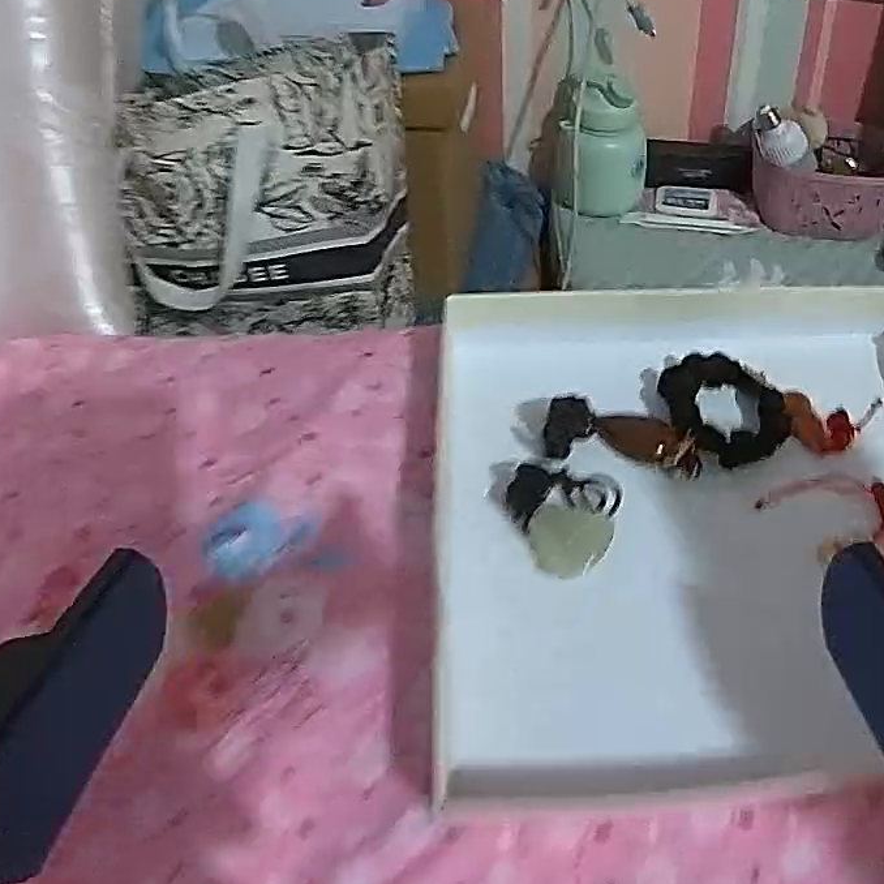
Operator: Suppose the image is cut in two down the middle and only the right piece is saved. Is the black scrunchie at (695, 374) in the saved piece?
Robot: yes
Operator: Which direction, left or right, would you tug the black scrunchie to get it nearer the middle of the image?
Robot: left
